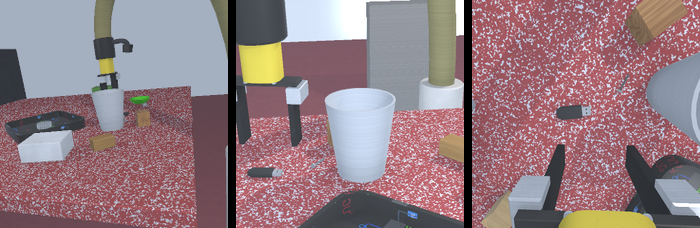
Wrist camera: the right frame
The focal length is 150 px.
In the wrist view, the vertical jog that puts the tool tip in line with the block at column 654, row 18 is 5.1 in up.
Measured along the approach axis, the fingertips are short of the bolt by 2.5 in.
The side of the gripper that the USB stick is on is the left.
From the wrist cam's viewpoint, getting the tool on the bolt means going up.
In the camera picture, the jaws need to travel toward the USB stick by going up.
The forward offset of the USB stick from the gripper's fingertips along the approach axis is 2.3 in.
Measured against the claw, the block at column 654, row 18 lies right.
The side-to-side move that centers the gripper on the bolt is 1.5 in to the right.
